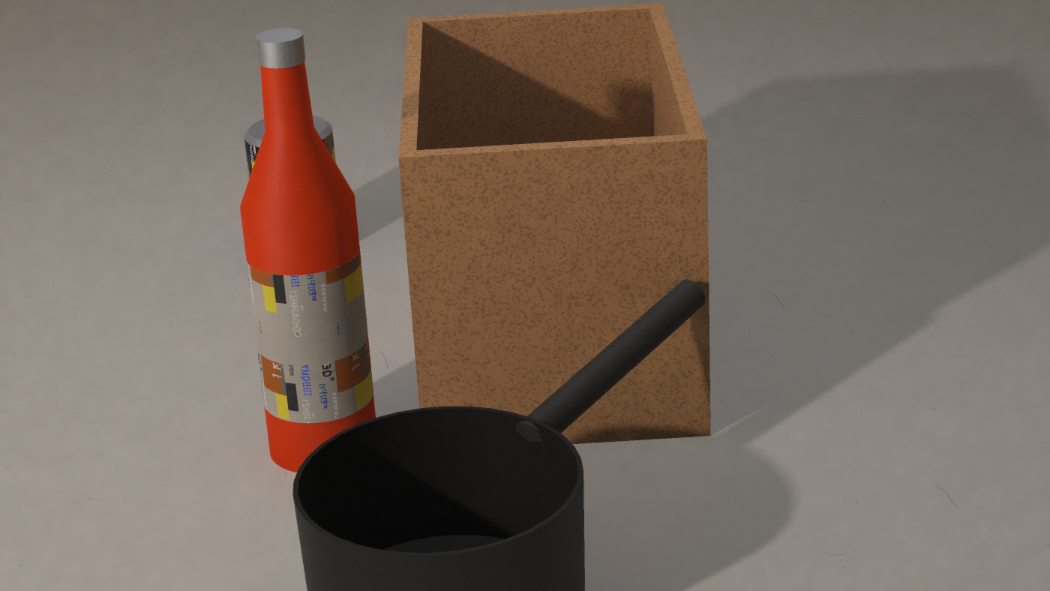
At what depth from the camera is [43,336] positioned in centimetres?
156.8

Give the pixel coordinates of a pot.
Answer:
[465, 486]

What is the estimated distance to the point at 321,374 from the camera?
131.9 cm

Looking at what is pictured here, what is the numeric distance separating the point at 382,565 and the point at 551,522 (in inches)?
3.85

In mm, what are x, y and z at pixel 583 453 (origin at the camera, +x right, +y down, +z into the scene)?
(41, 109, 1358)

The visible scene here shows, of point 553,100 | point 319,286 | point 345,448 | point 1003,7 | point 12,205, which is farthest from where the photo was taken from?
point 1003,7

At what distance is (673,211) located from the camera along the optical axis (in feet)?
4.258

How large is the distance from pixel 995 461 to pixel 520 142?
47.3 centimetres

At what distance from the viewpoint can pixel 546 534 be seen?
3.621 ft

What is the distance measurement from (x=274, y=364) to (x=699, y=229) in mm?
298

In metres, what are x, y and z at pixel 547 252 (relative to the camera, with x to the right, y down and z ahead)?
(0.015, -0.029, 1.307)

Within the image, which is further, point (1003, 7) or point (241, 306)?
point (1003, 7)

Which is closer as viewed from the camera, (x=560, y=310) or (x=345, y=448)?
(x=345, y=448)

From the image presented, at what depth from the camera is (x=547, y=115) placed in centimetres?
157.2

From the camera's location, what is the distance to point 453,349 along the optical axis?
1.336m

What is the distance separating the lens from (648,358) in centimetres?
134.4

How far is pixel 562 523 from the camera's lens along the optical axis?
3.659ft

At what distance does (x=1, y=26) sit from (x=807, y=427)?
4.344 feet
